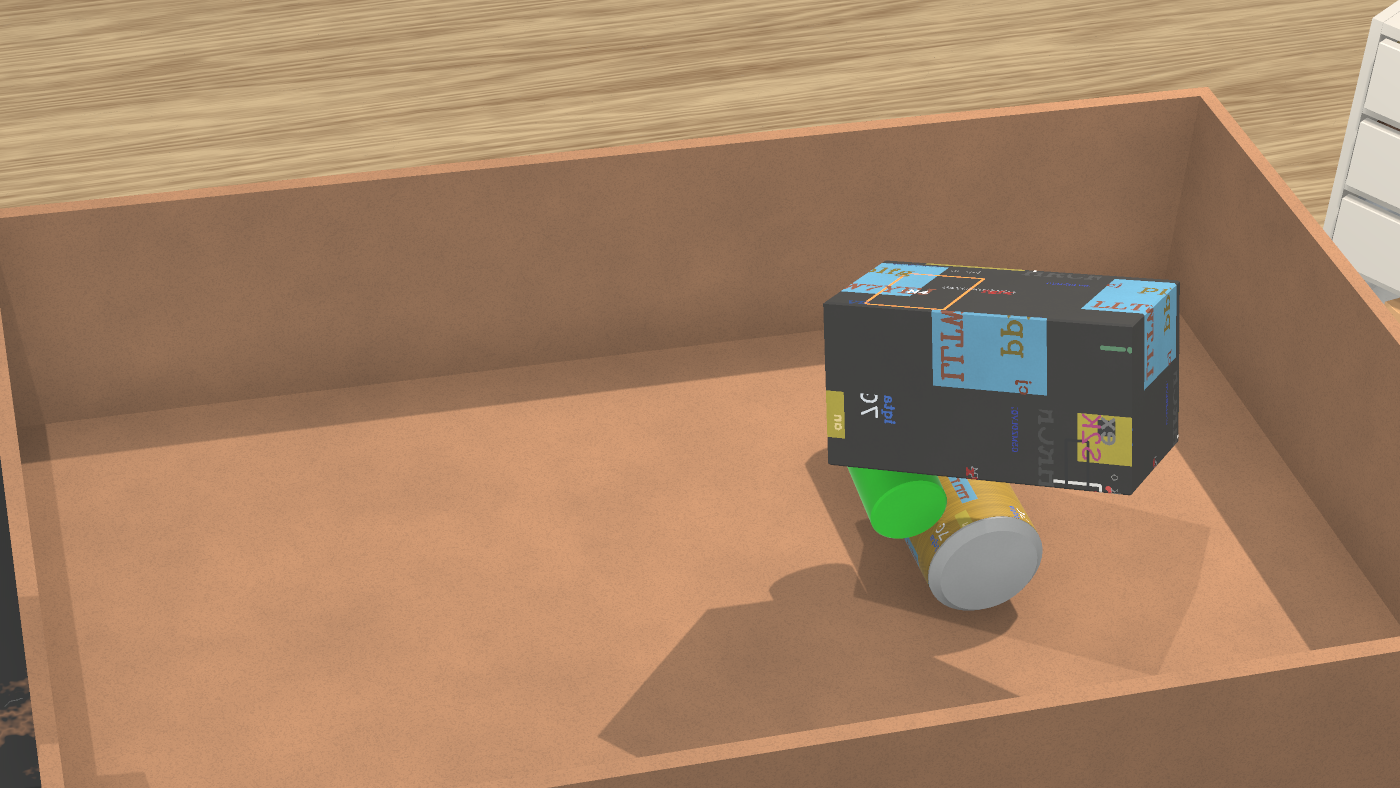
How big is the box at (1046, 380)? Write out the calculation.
True size ≈ 14.6 cm
Endpoints: (825, 365), (1178, 389)
Size in the image = √((1178 − 825)² + (389 − 365)²) = 354 px
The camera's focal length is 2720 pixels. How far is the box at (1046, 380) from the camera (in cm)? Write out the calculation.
Distance = focal length × true size / size in the image = 2720 × 14.6 / 354 = 112.2 cm
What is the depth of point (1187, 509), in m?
1.28
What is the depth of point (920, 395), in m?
1.11
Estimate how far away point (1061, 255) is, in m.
1.39
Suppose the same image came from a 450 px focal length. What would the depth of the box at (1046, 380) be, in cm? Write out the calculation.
Distance = focal length × true size / size in the image = 450 × 14.6 / 354 = 18.6 cm
